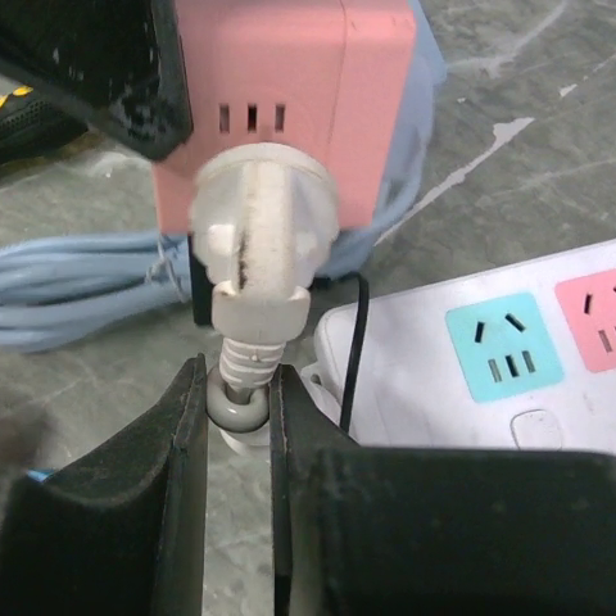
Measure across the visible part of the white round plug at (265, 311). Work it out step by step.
Real size ≈ 6.2 cm
Edge pixels: (265, 144), (265, 422)
Apparent size = 422 - 144 = 278 px
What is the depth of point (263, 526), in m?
0.215
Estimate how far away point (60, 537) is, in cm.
4.3
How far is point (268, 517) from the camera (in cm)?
21.6
